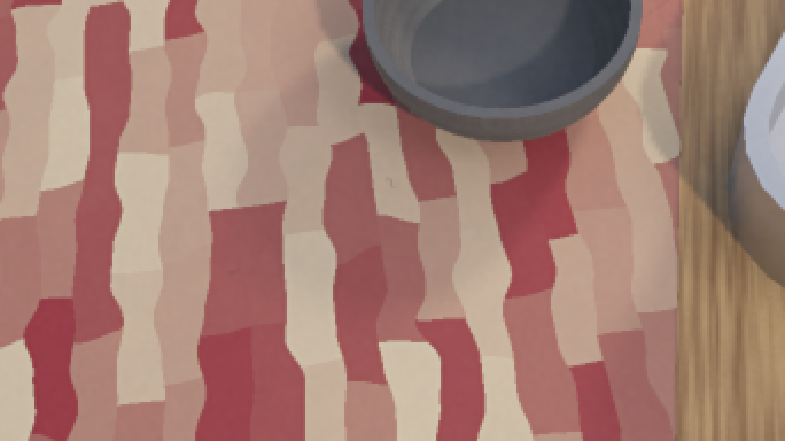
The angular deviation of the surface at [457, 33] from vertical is 90°.
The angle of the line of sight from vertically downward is 30°.
